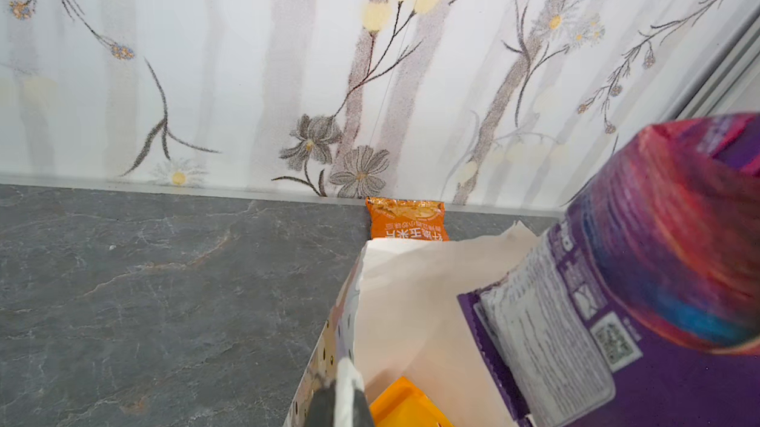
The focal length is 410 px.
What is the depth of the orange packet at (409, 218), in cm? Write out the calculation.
Actual size ≈ 11.3 cm
Edge pixels: (371, 217), (443, 220)
Size in the image = √((443 - 371)² + (220 - 217)²) = 72 px
Distance from the camera = focal length · actual size / size in the image = 410 · 11.3 / 72 = 64.3 cm
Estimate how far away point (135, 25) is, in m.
0.475
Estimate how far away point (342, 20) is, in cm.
53.3
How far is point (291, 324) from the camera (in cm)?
46.8
